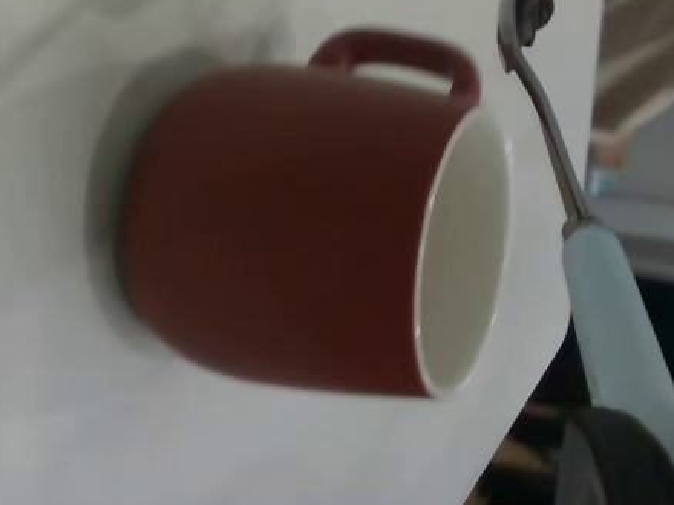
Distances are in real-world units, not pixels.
[request] Please determine how far apart the spot at pixel 238,244 and the spot at pixel 247,357 are. Tell me briefly.
[reply] Around 34 mm, point to point.
[request] Report the depth value at the spot at pixel 34,92. Tell me briefly.
[reply] Close to 224 mm.
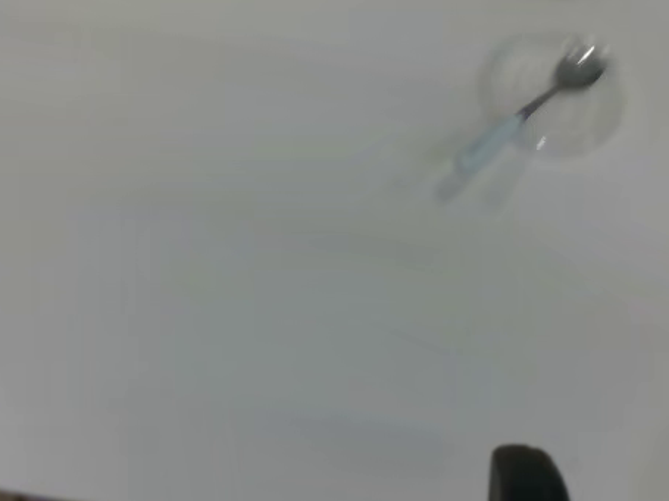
[request] Please determine how far apart the spot at pixel 25,326 and the spot at pixel 30,190 are. Tell me briefly.
[reply] Around 84 mm, point to point.
[request] Report the depth value at the spot at pixel 30,190. Tell me briefly.
[reply] Close to 541 mm.
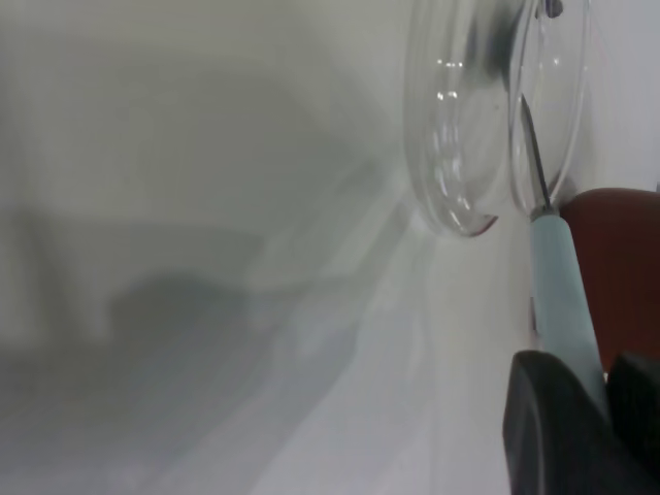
[request] Please determine how far apart the spot at pixel 199,463 and the spot at pixel 615,98 are. Tell me briefly.
[reply] Around 394 mm, point to point.
[request] Report the depth value at the spot at pixel 601,33. Tell me briefly.
[reply] Close to 352 mm.
